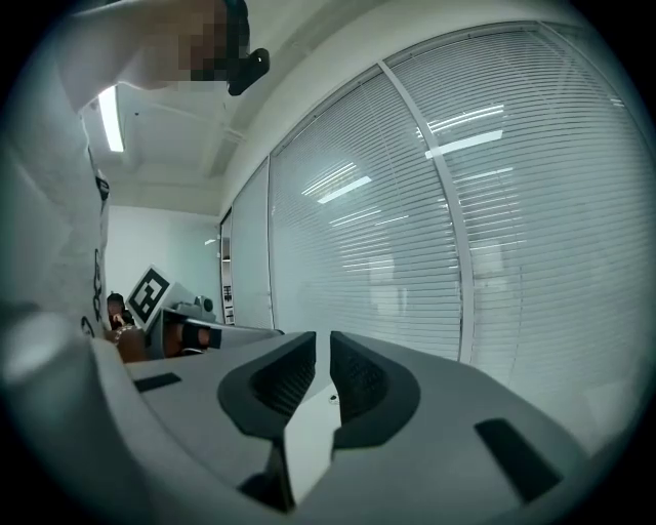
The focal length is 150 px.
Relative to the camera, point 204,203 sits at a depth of 235.6 centimetres.
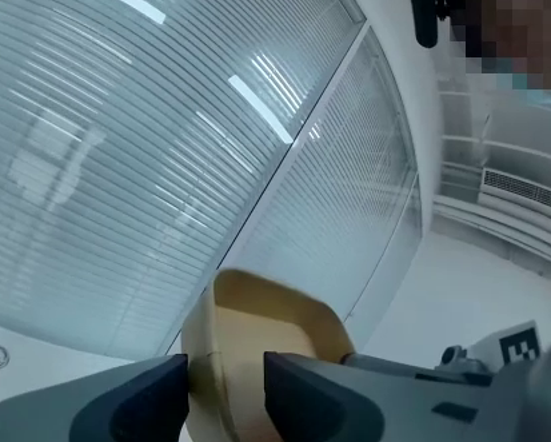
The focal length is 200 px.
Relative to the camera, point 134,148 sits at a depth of 33.9 centimetres.
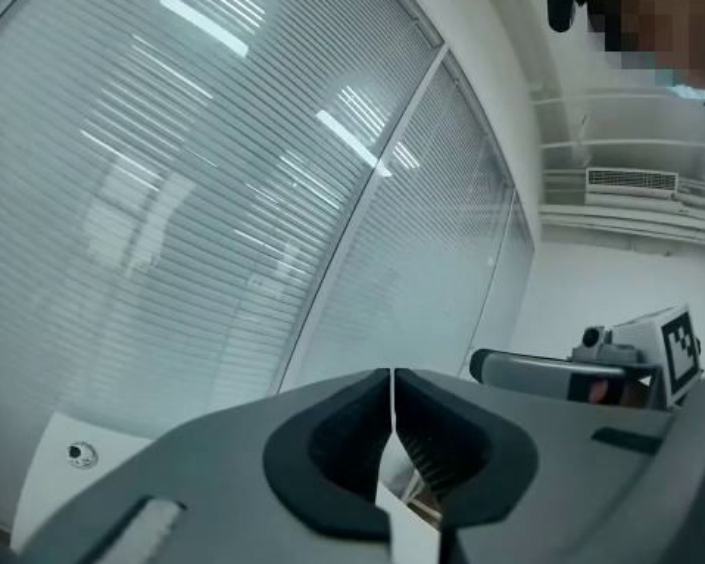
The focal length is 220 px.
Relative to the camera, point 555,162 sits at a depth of 156.2 centimetres.
